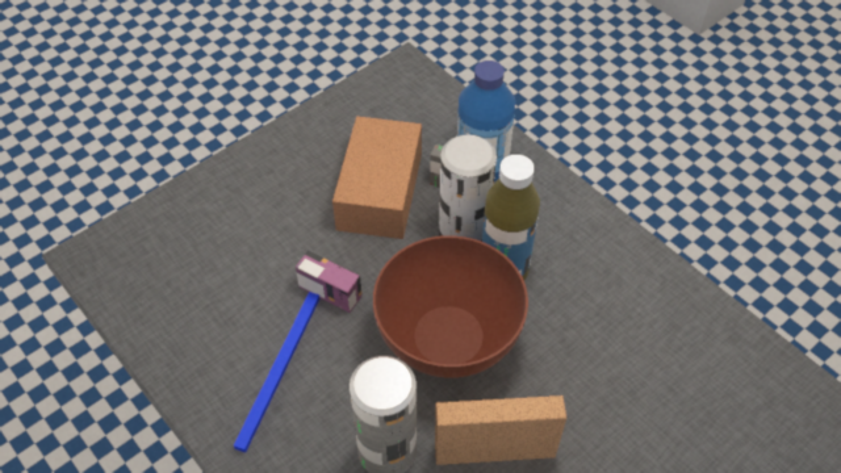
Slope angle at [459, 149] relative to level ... 0 degrees
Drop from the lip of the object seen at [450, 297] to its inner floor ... 0.068m
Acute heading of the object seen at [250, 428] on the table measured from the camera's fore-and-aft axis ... 19 degrees
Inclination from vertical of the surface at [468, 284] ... 39 degrees
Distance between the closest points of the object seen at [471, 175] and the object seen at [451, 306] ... 0.028m
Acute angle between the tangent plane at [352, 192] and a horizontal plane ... 0 degrees
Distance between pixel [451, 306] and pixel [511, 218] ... 0.126m
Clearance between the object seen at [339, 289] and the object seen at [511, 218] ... 0.126m
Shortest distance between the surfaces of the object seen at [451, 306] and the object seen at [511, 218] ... 0.005m
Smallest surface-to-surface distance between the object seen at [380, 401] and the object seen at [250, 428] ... 0.095m
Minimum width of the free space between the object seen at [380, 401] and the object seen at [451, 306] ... 0.035m
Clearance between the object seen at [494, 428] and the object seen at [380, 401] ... 0.017m
